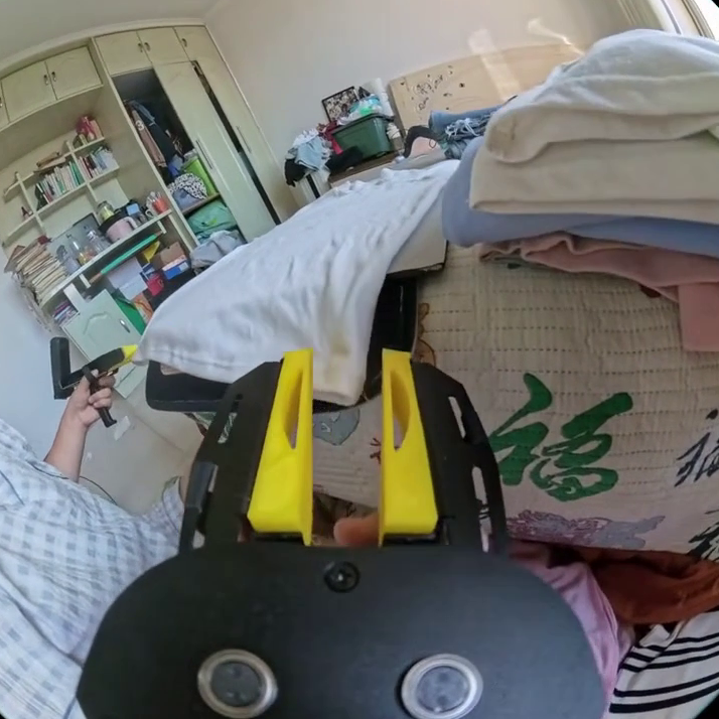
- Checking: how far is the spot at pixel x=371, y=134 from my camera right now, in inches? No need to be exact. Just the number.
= 81
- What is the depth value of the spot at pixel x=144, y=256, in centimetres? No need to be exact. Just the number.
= 224
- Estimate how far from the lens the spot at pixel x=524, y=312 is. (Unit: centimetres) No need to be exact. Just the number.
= 20
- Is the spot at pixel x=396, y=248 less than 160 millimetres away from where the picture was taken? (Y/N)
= N.
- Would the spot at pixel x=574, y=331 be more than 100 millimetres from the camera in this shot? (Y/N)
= Y.
